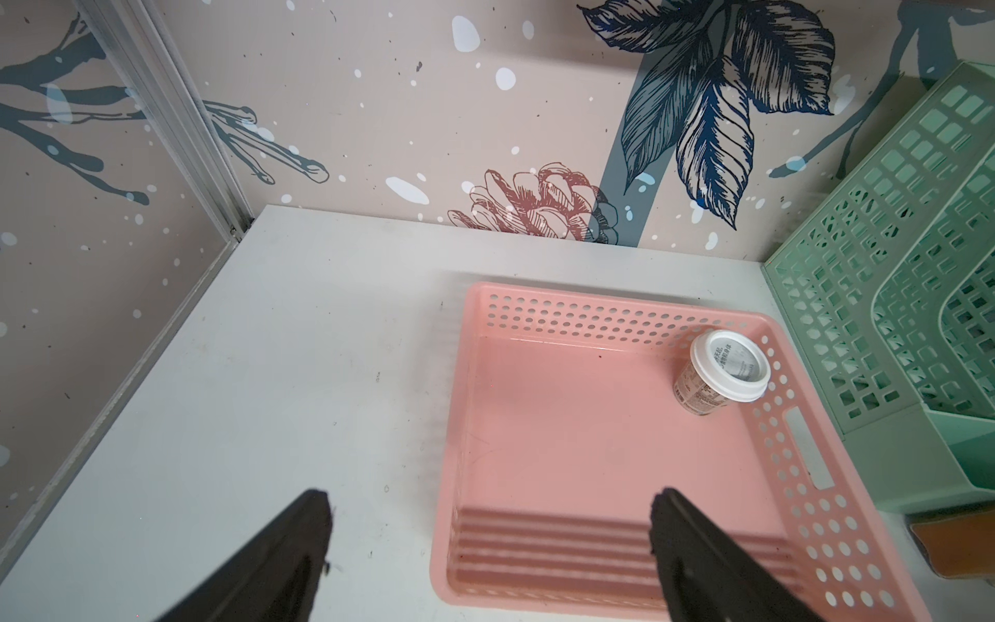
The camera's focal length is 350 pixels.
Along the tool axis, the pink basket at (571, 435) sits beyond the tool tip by 0.209 metres.
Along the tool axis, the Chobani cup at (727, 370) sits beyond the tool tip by 0.222 metres.
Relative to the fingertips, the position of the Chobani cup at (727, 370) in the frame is higher.
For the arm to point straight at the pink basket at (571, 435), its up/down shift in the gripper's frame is 0.195 metres down.
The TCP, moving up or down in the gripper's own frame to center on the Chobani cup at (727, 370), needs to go 0.126 metres down.
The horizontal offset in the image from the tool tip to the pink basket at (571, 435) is 0.085 metres right.
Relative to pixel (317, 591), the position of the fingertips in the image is higher.
